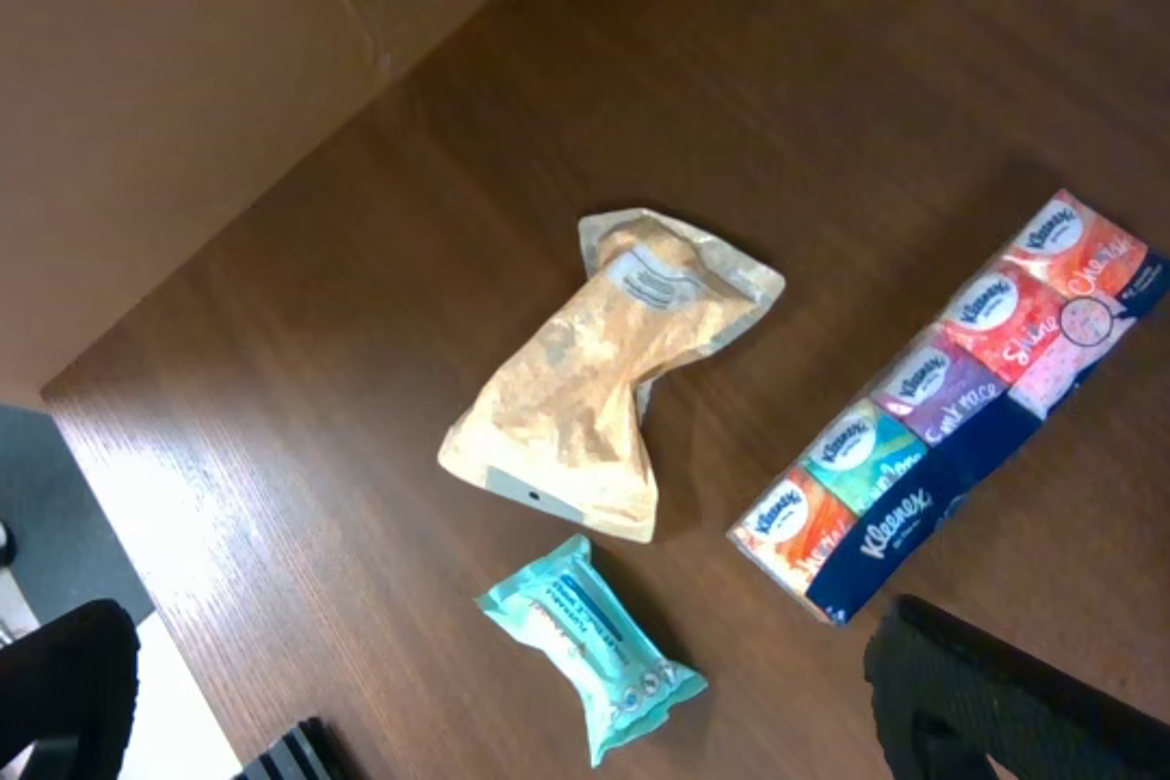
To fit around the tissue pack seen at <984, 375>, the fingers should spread 0.077 m.
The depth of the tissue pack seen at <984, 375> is 0.374 m.
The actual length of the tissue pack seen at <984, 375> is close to 0.262 m.
